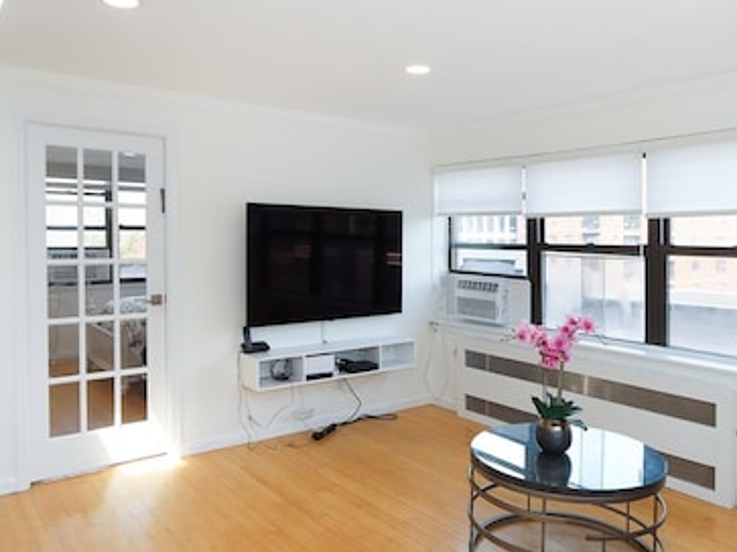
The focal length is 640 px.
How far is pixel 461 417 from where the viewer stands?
492 cm

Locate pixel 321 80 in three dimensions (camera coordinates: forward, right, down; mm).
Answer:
(3586, -256, -1092)

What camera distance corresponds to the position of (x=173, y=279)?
401 centimetres

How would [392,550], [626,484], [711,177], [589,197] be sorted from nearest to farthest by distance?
[626,484] → [392,550] → [711,177] → [589,197]

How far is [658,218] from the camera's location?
376cm

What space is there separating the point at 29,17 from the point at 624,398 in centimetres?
360

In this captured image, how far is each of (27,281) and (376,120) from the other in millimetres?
2578

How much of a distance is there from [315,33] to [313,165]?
73.4 inches

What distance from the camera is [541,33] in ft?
9.08

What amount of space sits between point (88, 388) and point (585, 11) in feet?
10.8

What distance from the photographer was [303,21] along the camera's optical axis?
265 centimetres

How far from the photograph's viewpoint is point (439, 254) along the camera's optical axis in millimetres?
5384

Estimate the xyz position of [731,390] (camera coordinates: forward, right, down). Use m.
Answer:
(3.29, 1.92, 0.61)

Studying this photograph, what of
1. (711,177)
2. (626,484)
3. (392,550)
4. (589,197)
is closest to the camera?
(626,484)

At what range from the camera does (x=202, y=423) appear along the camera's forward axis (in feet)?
13.7

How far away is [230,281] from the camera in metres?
4.27

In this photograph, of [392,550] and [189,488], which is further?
[189,488]

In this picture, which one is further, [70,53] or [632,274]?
[632,274]

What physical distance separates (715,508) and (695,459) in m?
0.26

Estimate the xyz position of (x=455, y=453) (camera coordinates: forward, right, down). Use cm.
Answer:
(413, 58, 117)

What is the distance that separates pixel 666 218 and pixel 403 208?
6.82ft

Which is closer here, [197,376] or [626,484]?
[626,484]

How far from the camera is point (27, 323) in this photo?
11.6 ft
